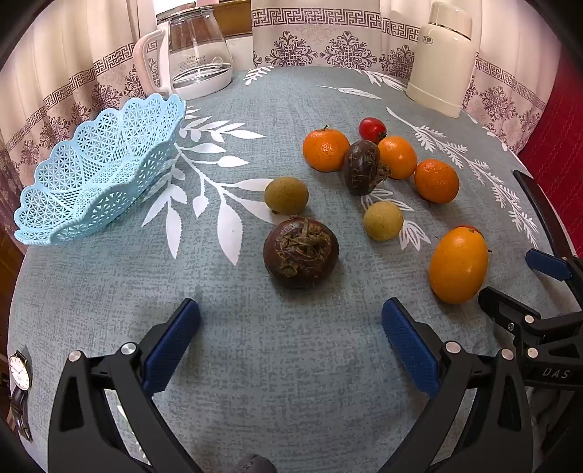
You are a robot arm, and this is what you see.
(1) How far are the cherry tomato at (372, 129) and the oval orange kumquat at (458, 269) from each other?
Solution: 16.3 cm
(2) Say whether the point at (232, 226) is located less than 6.1 cm from the camera that shot this.
Solution: no
(3) Could you tell me how far apart the point at (243, 346) and the point at (212, 183) really are?
Solution: 13.0 cm
(4) closest to cam between the cherry tomato at (372, 129) and the oval orange kumquat at (458, 269)?
Solution: the oval orange kumquat
(5) What distance separates the point at (243, 346) from the camera?
Solution: 10.0 cm
(6) For the log: distance between the point at (232, 226) and the point at (385, 79)?
Solution: 50.2 cm
(7) Between the point at (366, 261) and the point at (297, 106), what's the distance?
Solution: 23.4 cm
